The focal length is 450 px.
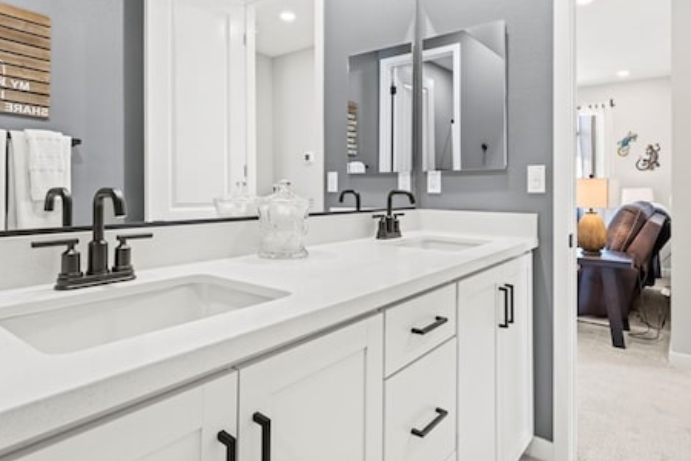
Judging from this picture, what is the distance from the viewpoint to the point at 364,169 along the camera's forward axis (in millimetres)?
2011

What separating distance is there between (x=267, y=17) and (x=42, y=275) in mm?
998

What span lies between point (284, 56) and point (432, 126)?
3.10 ft

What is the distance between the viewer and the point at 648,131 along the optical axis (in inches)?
248

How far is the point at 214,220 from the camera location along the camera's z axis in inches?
51.2

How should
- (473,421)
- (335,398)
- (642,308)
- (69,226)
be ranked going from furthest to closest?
1. (642,308)
2. (473,421)
3. (69,226)
4. (335,398)

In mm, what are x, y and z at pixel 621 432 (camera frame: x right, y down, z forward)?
(1259, 911, 2096)

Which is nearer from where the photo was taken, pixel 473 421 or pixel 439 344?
pixel 439 344

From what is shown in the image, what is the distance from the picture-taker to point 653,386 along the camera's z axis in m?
2.57

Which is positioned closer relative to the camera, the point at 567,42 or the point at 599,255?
the point at 567,42

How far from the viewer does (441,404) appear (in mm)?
1198

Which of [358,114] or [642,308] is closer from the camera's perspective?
[358,114]

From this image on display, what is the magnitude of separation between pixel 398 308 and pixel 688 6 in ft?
10.3

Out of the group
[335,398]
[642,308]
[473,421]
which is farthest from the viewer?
[642,308]

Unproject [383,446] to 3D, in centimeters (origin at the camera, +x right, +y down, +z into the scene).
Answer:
(8, 45, 99)

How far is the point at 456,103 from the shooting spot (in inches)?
83.5

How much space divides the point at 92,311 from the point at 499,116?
5.58 ft

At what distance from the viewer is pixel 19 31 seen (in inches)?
34.9

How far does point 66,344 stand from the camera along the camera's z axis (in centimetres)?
89

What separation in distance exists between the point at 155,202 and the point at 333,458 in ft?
2.45

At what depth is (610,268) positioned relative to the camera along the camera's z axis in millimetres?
3108

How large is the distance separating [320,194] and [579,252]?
261 centimetres

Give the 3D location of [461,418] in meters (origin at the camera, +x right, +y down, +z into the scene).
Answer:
(0.33, 0.52, 1.31)
